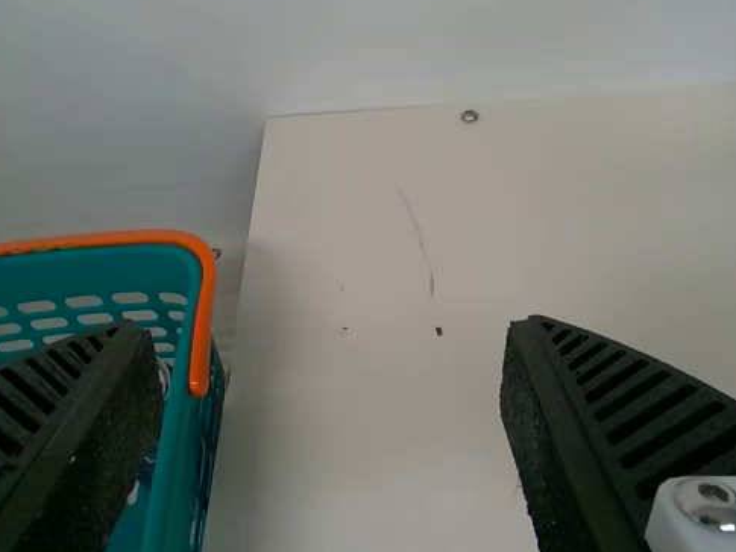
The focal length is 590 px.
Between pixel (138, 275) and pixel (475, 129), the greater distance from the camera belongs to pixel (475, 129).
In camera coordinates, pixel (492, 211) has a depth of 0.418 m.
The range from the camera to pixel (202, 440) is 0.303 m.
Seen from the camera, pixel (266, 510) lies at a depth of 0.305 m.
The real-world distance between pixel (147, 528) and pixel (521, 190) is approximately 0.322 m.
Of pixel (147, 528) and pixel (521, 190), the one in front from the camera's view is pixel (147, 528).
